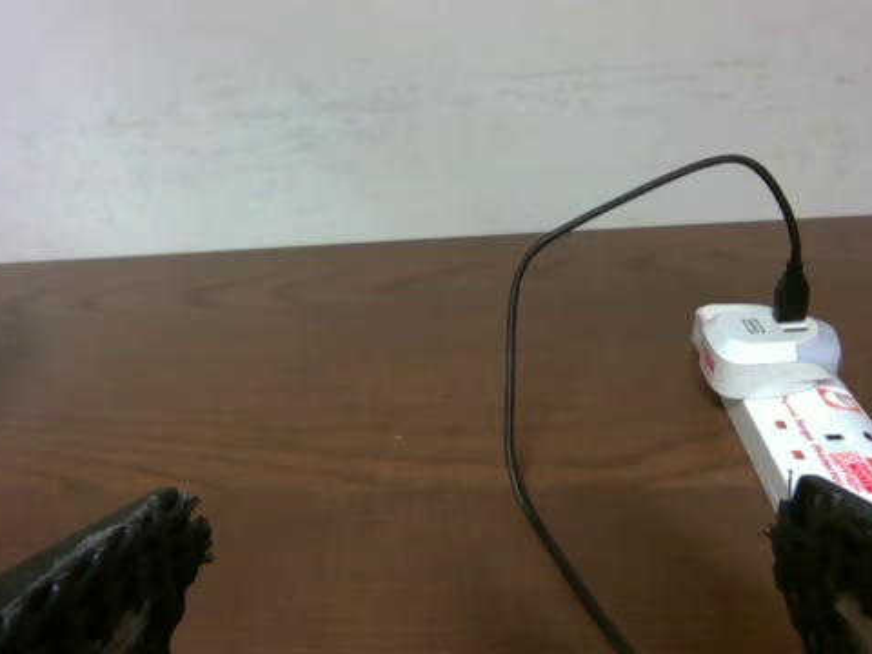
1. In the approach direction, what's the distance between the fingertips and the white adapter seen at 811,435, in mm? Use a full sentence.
The forward distance from the fingertips along the tool axis to the white adapter seen at 811,435 is 179 mm.
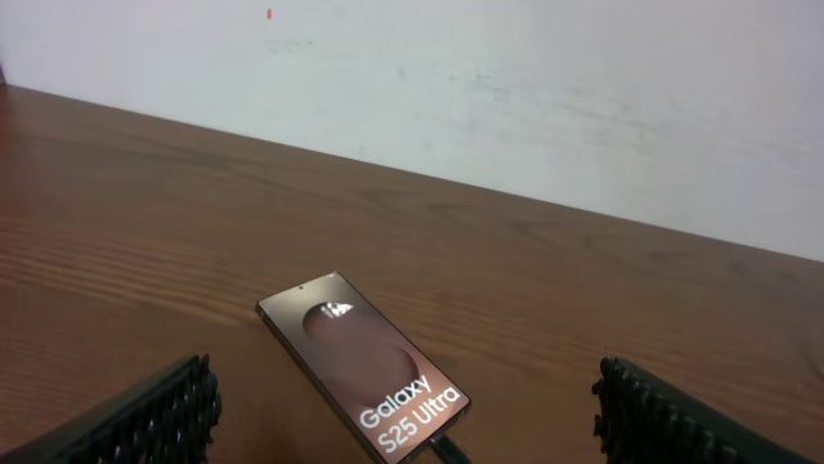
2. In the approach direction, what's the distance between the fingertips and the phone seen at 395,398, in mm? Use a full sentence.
The forward distance from the fingertips along the tool axis to the phone seen at 395,398 is 129 mm.
